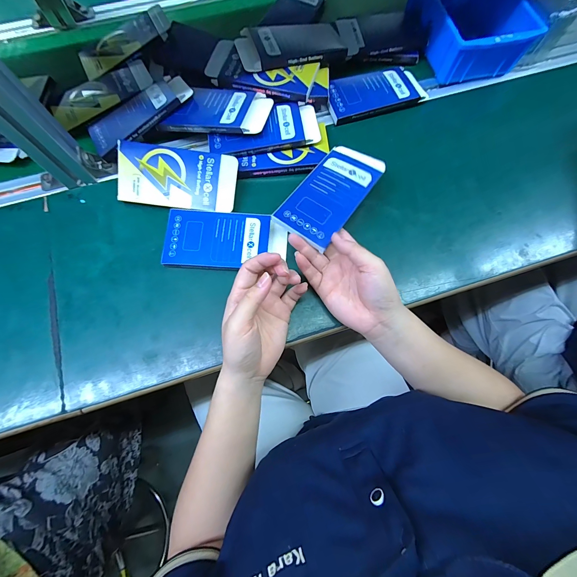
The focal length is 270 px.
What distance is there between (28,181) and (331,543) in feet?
1.91

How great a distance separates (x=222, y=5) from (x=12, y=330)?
62.8 cm

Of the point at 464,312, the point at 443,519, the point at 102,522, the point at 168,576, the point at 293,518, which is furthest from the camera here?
the point at 464,312

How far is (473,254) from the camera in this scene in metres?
0.36

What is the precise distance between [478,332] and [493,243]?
365mm

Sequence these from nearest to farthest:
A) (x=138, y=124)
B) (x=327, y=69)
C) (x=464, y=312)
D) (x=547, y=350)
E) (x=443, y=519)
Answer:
(x=443, y=519), (x=138, y=124), (x=327, y=69), (x=547, y=350), (x=464, y=312)

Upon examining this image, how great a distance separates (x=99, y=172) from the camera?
388 mm

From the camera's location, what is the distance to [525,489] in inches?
6.94

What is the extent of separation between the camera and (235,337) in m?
0.26

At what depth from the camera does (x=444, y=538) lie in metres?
0.17

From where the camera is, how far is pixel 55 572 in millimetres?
393

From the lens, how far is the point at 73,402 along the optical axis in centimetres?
30.8

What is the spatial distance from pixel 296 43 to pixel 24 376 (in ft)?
1.86

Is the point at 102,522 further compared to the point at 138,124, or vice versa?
the point at 102,522

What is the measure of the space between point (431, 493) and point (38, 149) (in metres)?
0.52

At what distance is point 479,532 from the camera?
0.534 feet

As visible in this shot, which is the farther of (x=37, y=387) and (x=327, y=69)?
(x=327, y=69)

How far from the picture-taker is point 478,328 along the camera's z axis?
2.100 feet

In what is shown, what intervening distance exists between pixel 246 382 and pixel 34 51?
674mm

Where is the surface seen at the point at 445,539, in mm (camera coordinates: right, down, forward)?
(95, 153, 167)

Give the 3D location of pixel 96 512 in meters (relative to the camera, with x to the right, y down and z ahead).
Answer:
(-0.323, 0.376, 0.459)

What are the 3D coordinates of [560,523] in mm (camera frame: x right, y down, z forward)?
(154, 133, 155)
